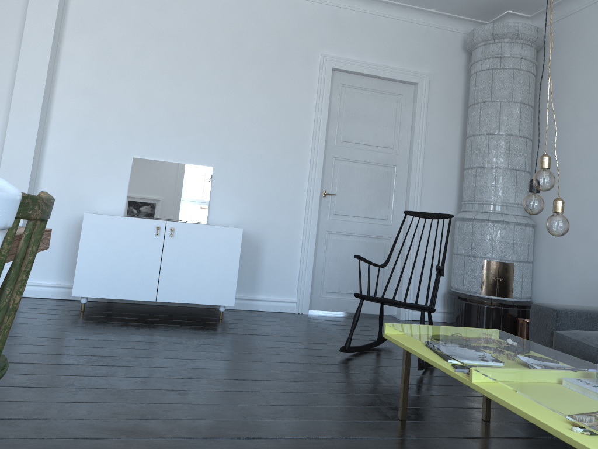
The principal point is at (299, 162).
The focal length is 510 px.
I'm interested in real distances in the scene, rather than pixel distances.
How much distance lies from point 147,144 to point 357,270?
2301 millimetres

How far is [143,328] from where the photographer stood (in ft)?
11.5

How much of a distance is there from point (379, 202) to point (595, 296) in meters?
1.97

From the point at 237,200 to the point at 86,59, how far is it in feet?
5.93

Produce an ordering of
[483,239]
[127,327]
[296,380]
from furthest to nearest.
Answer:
[483,239] → [127,327] → [296,380]

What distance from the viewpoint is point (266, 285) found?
4693mm

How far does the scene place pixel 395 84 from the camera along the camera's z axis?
526 centimetres

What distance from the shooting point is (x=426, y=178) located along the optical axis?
519 centimetres

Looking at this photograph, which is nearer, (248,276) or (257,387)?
(257,387)

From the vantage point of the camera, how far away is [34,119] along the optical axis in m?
4.14

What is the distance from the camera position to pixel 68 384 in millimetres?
2295

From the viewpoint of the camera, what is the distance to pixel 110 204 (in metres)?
4.42

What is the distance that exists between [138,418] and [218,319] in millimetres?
2085

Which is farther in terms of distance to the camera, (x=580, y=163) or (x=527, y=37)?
(x=527, y=37)

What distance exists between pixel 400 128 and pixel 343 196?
935mm

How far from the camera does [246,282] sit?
465cm

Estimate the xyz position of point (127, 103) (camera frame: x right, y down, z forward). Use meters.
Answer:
(-1.51, -0.52, 4.53)

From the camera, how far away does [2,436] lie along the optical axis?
68.6 inches

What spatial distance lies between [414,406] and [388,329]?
1.48ft

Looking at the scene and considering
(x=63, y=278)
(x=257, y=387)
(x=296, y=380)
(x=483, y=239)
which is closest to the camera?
(x=257, y=387)

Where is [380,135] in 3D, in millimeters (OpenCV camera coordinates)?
(818, -279, 5166)

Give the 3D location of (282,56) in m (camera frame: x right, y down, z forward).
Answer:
(-0.15, -1.02, 4.93)
